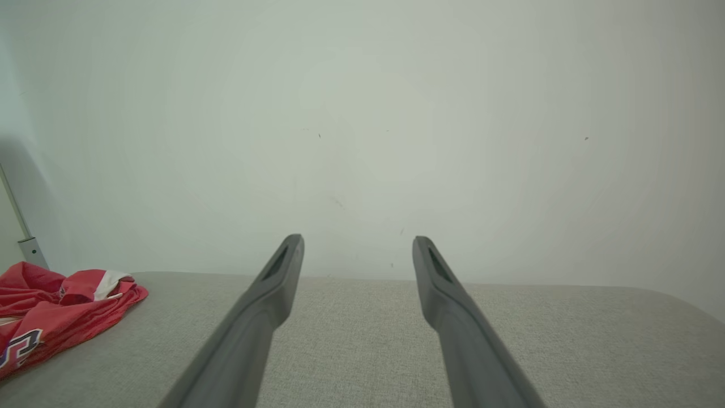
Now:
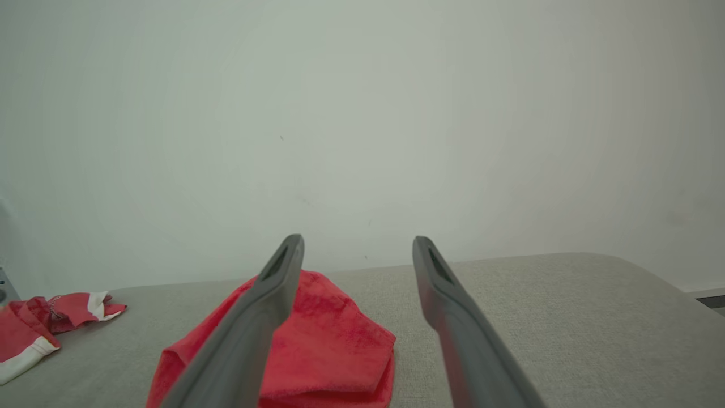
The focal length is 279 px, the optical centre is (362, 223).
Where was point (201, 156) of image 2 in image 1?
[236, 146]
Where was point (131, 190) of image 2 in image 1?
[163, 174]
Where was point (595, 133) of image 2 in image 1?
[657, 158]
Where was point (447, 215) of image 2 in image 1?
[484, 230]
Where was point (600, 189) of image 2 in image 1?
[655, 219]
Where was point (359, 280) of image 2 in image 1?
[392, 293]
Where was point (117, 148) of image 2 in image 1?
[154, 130]
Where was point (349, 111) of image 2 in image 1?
[392, 113]
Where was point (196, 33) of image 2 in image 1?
[244, 21]
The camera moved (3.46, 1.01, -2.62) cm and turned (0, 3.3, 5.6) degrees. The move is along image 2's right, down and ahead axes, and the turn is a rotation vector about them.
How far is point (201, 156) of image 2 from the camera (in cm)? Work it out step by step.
In image 1: (236, 146)
Lens distortion: small
With the camera's turn undone = (236, 146) rotated by (0, -3.3, -5.6) degrees = (209, 158)
Parallax in x = 209 - 201 = 8 px, too small to triangulate
Estimated depth ~ 71.6 cm
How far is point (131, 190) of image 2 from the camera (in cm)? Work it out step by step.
In image 1: (163, 174)
Lens distortion: small
With the camera's turn undone = (163, 174) rotated by (0, -3.3, -5.6) degrees = (134, 193)
Parallax in x = 134 - 131 = 3 px, too small to triangulate
Estimated depth ~ 77.9 cm
